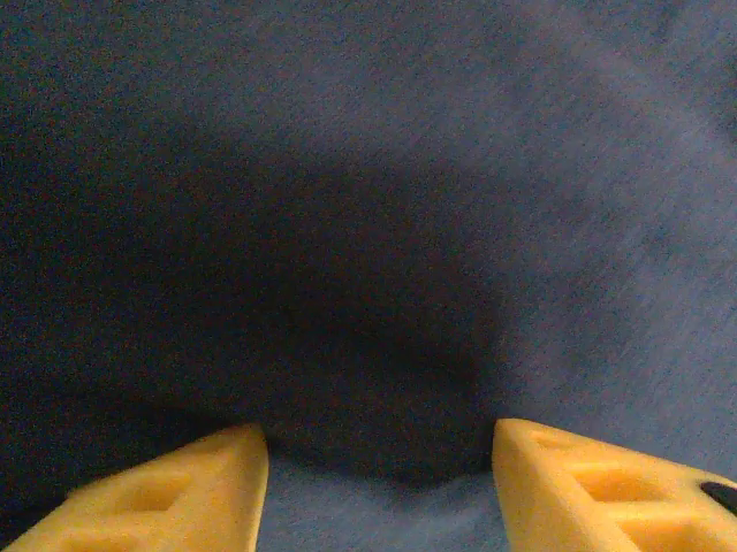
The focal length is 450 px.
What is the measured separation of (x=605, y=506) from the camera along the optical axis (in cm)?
5.9

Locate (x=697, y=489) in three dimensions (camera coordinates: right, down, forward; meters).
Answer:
(0.046, 0.030, 0.062)

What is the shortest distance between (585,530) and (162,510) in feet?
0.204

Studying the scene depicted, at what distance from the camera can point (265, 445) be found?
0.090 m

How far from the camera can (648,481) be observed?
66 mm

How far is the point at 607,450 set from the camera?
0.243 ft

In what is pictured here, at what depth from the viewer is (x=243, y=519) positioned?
3.07 inches

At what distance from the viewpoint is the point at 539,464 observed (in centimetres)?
7.1

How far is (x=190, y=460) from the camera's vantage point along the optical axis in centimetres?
7.4

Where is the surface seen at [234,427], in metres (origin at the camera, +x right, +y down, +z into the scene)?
(-0.027, 0.029, 0.087)

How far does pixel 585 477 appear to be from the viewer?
71 millimetres

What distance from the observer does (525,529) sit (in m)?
0.075

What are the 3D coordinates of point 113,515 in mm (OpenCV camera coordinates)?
(-35, 32, 60)
